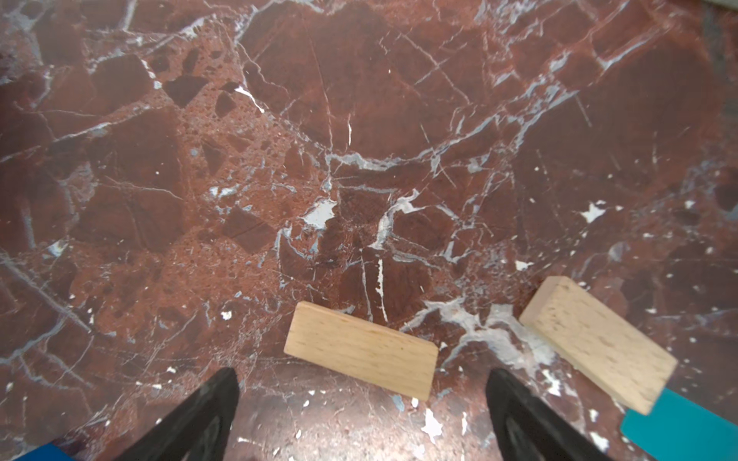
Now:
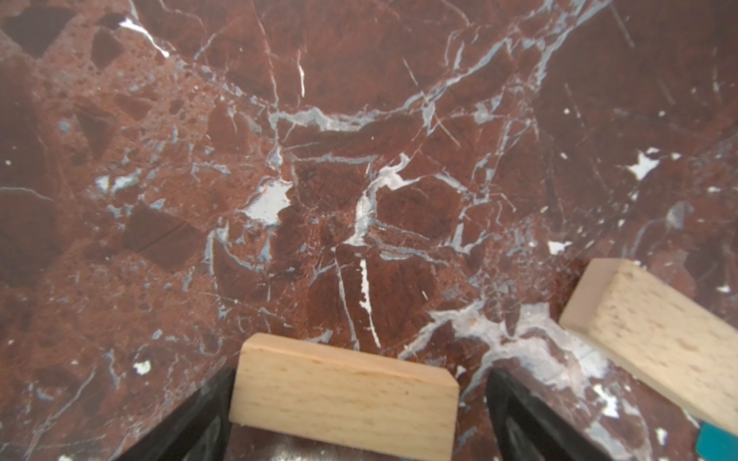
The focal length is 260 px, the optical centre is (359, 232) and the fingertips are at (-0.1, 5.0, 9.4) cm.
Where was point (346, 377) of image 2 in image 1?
[362, 333]
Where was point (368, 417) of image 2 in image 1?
[375, 361]
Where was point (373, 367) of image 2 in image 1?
[380, 329]
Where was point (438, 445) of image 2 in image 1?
[421, 387]
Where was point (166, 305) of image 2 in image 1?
[246, 275]
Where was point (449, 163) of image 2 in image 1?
[447, 198]
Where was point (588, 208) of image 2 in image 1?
[548, 239]
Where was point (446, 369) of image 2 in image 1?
[433, 343]
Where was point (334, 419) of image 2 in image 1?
[351, 359]
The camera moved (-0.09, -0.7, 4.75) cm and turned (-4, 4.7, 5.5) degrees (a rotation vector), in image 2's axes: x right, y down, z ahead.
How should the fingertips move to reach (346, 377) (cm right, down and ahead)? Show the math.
Same point in image 1: (362, 333)
Lens distortion: small
With the camera's turn undone = (362, 333) rotated by (4, -4.7, -5.5) degrees = (349, 313)
Disparity in y = 313 − 377 = -64 px
Pixels from centre = 313 − 232 = 81 px
Depth = (focal length × move down − pixels from centre × move ahead) / disparity = (260 × (-0.7) − 81 × 4.75) / (-64) = (-182 − 384.75) / (-64) = -566.75 / (-64) = 8.9 cm
Right of the camera ≈ -0.4 cm
Down from the camera ≈ 4.6 cm
Offset = (right, down, depth) − fingertips = (-0.4, 4.6, 8.9) − (-0.1, 5.0, 9.4) = (-0.3, -0.4, -0.5) cm
Would closing now pinch that exact spot? yes
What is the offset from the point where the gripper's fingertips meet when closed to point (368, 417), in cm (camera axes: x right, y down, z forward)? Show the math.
Same point in image 1: (375, 361)
Lens distortion: small
With the camera's turn undone = (375, 361) rotated by (4, -4.7, -5.5) degrees = (365, 338)
Disparity in y = 338 − 417 = -79 px
Pixels from centre = 338 − 232 = 106 px
Depth = (focal length × move down − pixels from centre × move ahead) / disparity = (260 × (-0.7) − 106 × 4.75) / (-79) = (-182 − 503.5) / (-79) = -685.5 / (-79) = 8.7 cm
Right of the camera ≈ 0.3 cm
Down from the camera ≈ 5.8 cm
Offset = (right, down, depth) − fingertips = (0.3, 5.8, 8.7) − (-0.1, 5.0, 9.4) = (0.4, 0.8, -0.7) cm
Would closing now pinch that exact spot? yes
